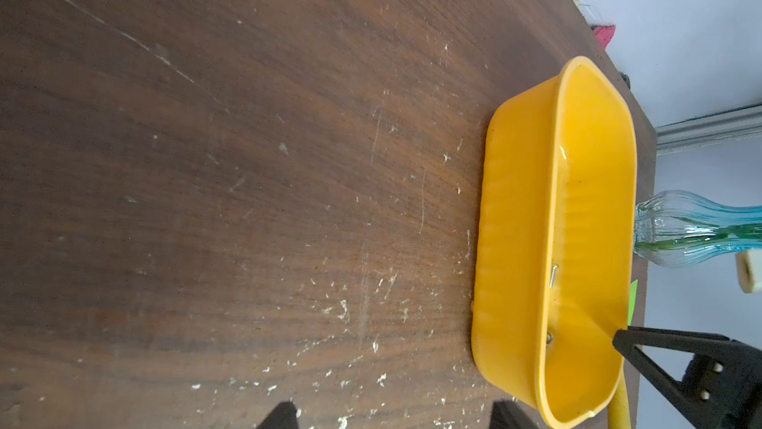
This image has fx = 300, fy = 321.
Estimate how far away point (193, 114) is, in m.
0.129
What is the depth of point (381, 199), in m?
0.189
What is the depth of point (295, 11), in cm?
15.4
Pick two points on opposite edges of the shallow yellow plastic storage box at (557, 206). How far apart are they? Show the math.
Physical size ~ 21.1 cm
Edges: (543, 417), (567, 63)
Apparent size = sqrt((567 - 543)**2 + (417 - 63)**2) = 355 px
